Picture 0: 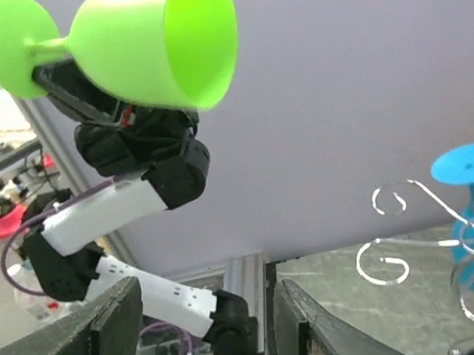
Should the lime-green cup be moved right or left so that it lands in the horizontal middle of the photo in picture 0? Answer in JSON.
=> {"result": "right"}
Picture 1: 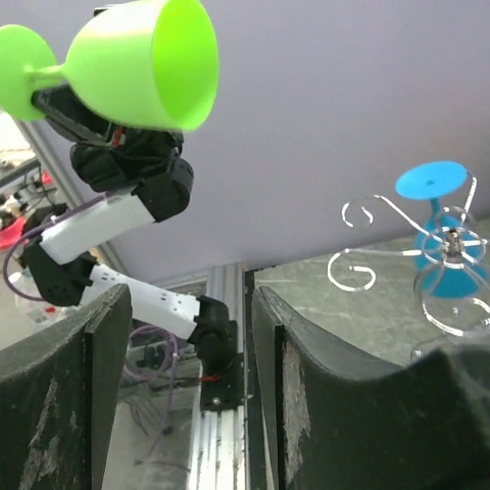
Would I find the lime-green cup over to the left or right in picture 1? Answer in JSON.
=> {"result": "left"}
